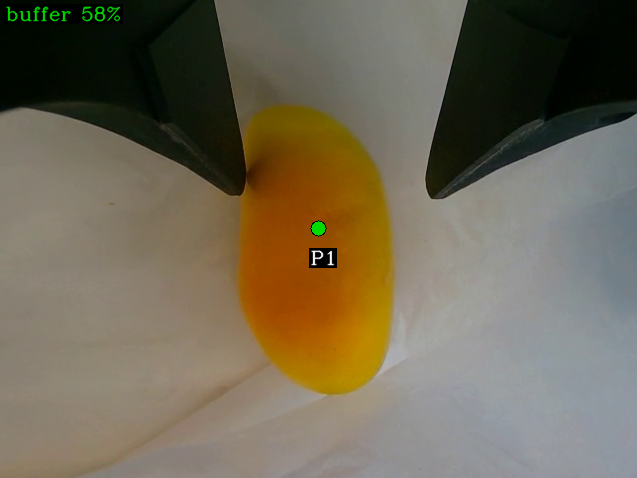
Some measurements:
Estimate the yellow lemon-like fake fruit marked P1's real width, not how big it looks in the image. 66 mm
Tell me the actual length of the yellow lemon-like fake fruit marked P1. 120 mm
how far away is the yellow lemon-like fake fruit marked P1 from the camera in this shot 154 mm
